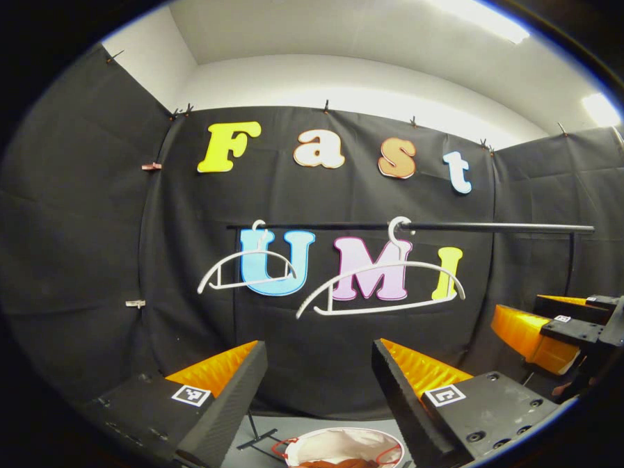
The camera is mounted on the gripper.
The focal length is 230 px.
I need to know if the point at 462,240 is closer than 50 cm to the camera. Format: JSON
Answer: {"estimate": false}
